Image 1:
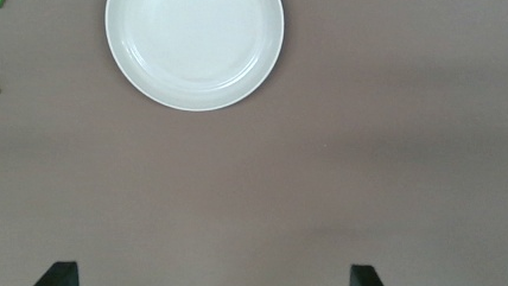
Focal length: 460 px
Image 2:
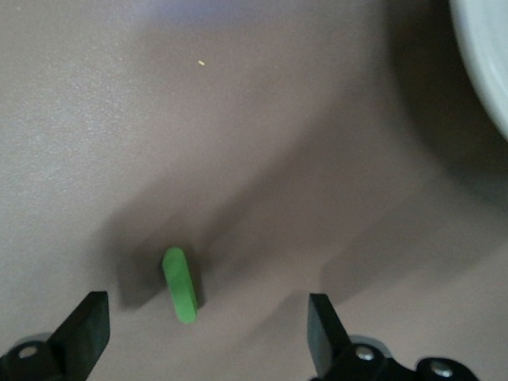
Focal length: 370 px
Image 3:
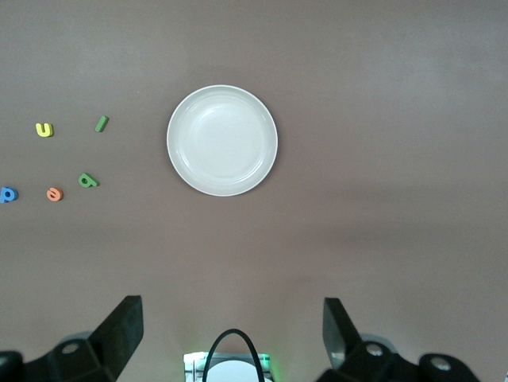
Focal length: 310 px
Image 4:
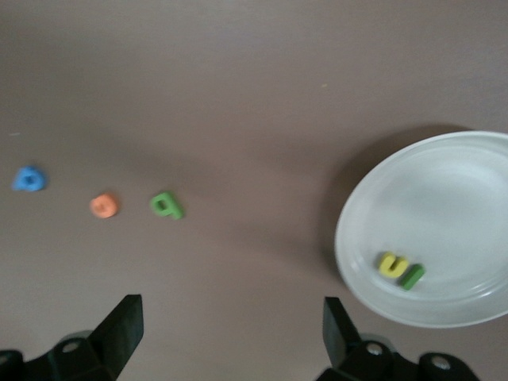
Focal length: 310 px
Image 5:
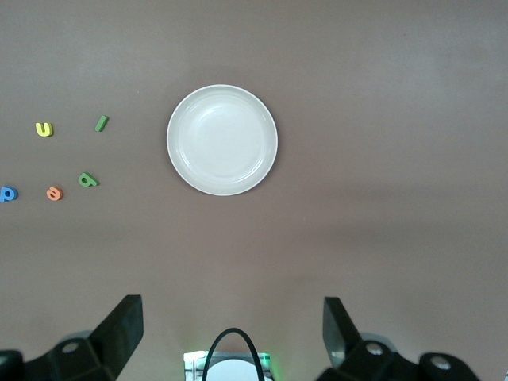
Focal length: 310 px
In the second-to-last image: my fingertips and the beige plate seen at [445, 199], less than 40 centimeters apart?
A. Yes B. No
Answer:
A. Yes
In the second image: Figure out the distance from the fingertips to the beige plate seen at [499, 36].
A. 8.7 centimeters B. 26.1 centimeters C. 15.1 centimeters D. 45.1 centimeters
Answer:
C. 15.1 centimeters
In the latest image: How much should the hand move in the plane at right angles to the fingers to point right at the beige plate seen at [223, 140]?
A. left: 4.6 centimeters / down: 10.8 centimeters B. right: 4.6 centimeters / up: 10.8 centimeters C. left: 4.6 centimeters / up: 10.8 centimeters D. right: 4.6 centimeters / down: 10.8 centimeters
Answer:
C. left: 4.6 centimeters / up: 10.8 centimeters
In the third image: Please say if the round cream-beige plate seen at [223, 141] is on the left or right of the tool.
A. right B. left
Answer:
B. left
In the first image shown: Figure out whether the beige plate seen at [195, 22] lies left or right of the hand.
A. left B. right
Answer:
A. left
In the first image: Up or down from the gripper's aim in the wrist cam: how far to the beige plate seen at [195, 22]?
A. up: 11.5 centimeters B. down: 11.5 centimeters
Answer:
A. up: 11.5 centimeters
